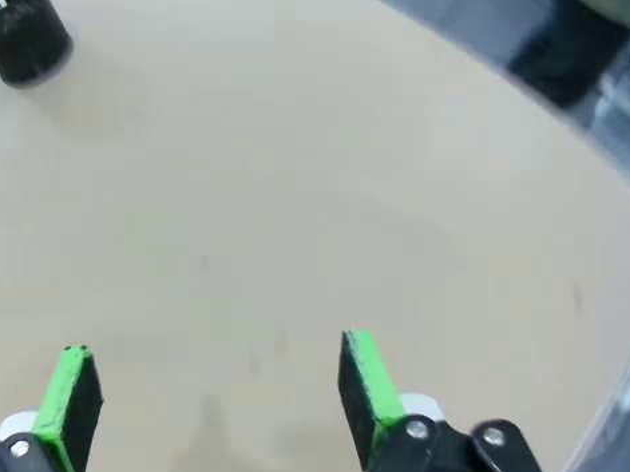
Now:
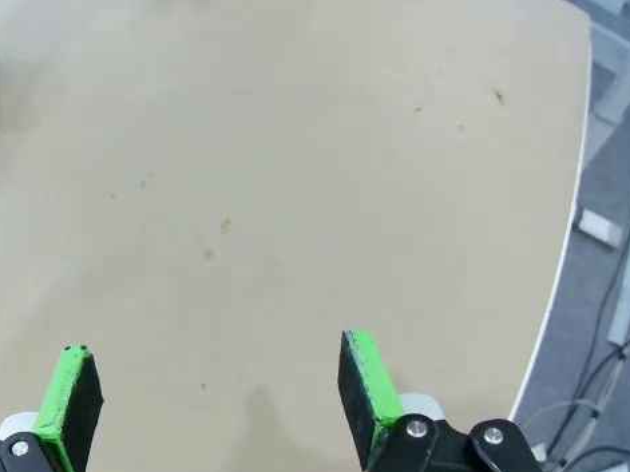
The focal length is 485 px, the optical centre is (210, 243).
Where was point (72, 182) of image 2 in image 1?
[129, 224]
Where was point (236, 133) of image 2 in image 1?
[322, 242]
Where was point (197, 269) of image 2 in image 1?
[240, 377]
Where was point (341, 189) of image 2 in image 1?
[409, 345]
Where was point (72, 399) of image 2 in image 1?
on the gripper
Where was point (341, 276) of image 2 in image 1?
hidden
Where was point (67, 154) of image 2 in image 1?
[130, 188]
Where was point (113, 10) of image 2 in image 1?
[223, 34]
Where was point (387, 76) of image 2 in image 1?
[488, 237]
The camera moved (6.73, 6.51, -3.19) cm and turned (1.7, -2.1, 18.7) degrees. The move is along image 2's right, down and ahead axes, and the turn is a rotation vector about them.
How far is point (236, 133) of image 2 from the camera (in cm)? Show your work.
Same point in image 1: (322, 242)
Lens distortion: small
With the camera's turn undone = (322, 242) rotated by (-1.7, 2.1, -18.7) degrees = (337, 217)
Parallax in x = 337 − 236 = 101 px
Pixels from centre = 337 − 210 = 127 px
Depth = (focal length × move right − pixels from centre × move ahead) ÷ parallax = (485 × 6.73 − 127 × (-3.19)) ÷ 101 = (3264.05 − (-405.13)) ÷ 101 = 3669.18 ÷ 101 = 36.3 cm
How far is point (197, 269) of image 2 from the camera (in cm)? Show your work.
Same point in image 1: (240, 377)
Lens distortion: small
With the camera's turn undone = (240, 377) rotated by (-1.7, 2.1, -18.7) degrees = (302, 373)
Parallax in x = 302 − 197 = 105 px
Pixels from centre = 302 − 210 = 92 px
Depth = (focal length × move right − pixels from centre × move ahead) ÷ parallax = (485 × 6.73 − 92 × (-3.19)) ÷ 105 = (3264.05 − (-293.48)) ÷ 105 = 3557.53 ÷ 105 = 33.9 cm
